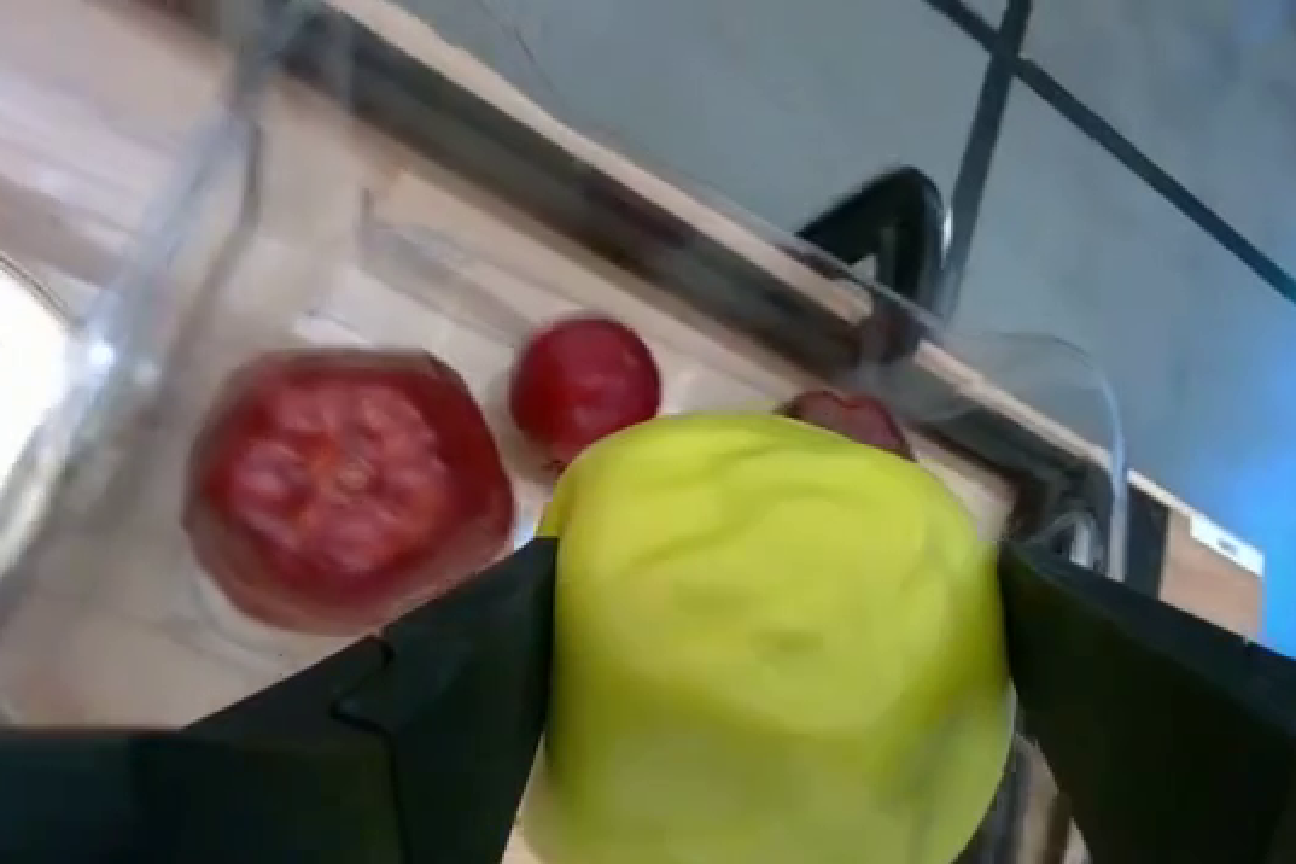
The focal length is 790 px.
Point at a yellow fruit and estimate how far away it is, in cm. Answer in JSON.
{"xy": [780, 734], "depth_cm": 8.1}
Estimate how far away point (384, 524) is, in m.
0.167
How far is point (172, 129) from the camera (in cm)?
23.7
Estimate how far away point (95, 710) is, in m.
0.206
